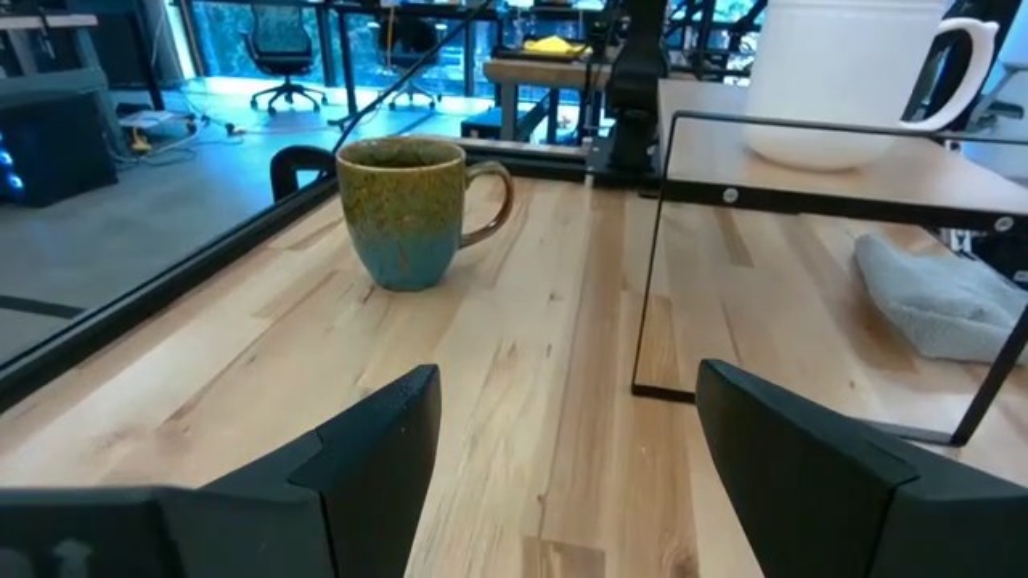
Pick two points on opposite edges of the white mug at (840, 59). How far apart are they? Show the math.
Physical size ≈ 12.5 cm
Edge pixels: (759, 54), (988, 69)
Size in pixels = √((988 − 759)² + (69 − 54)²) = 229 px
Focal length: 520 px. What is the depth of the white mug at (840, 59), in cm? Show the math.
Distance from the camera = focal length × physical size ÷ size in pixels = 520 × 12.5 ÷ 229 = 28.4 cm
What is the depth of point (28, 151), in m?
2.64
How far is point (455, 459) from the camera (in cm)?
29.7
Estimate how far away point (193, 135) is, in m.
3.85
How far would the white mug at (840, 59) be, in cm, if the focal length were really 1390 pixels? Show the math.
Distance from the camera = focal length × physical size ÷ size in pixels = 1390 × 12.5 ÷ 229 = 75.9 cm
